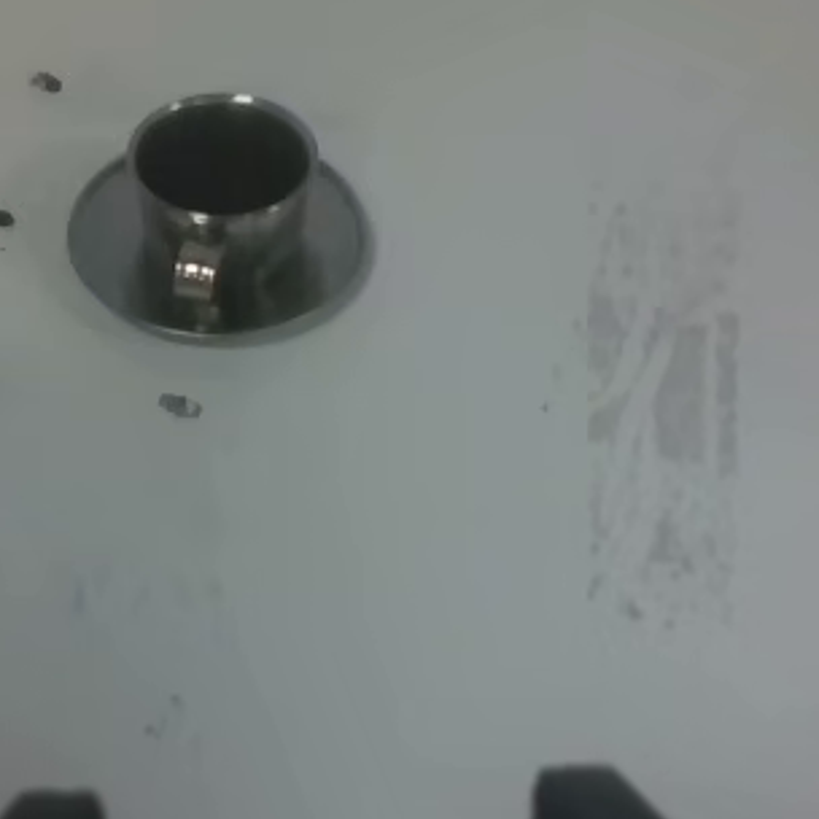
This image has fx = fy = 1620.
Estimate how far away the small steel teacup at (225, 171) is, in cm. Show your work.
True size ~ 6.1 cm
Endpoints: (197, 98), (266, 274)
Size in pixels = sqrt((266 - 197)**2 + (274 - 98)**2) = 189 px
Depth = focal length * true size / size in pixels = 1620 * 6.1 / 189 = 52.3 cm
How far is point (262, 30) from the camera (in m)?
0.600
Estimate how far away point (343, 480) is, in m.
0.463
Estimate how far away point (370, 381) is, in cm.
48.8
